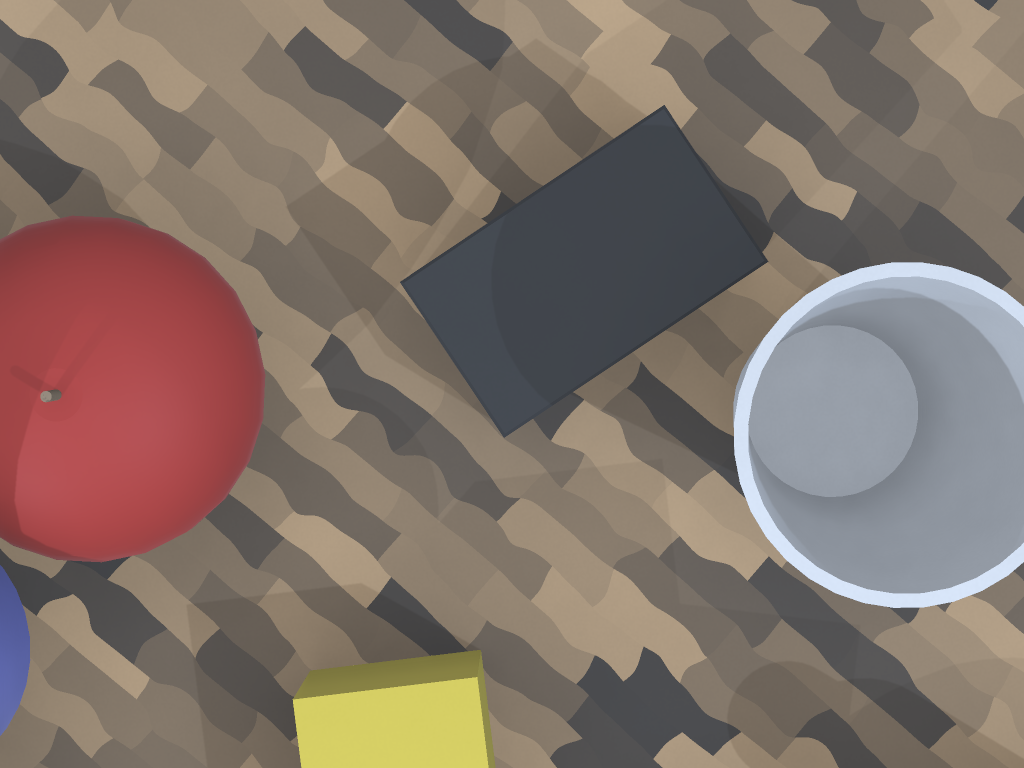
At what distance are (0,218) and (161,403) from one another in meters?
0.101

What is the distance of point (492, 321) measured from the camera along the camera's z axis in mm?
514

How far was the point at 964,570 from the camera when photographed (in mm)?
454

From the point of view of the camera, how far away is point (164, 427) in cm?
48.7

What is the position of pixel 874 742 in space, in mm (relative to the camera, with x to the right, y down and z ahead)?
(96, 95, 561)

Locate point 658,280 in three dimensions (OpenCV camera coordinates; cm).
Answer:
(3.5, -2.5, 51.4)

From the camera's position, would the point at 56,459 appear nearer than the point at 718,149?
Yes

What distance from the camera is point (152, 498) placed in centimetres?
49.4

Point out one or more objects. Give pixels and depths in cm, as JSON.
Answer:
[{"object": "cup", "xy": [890, 434], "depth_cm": 55.4}]

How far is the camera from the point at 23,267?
49.1 centimetres

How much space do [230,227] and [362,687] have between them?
0.413 feet

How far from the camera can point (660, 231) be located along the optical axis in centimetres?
51.3

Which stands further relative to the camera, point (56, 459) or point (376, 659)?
point (376, 659)

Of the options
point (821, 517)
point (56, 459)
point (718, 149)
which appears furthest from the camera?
point (718, 149)

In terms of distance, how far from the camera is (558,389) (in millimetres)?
515

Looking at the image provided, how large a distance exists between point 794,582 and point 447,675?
0.098 meters

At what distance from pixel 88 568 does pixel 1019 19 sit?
28.3cm

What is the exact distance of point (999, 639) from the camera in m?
0.560
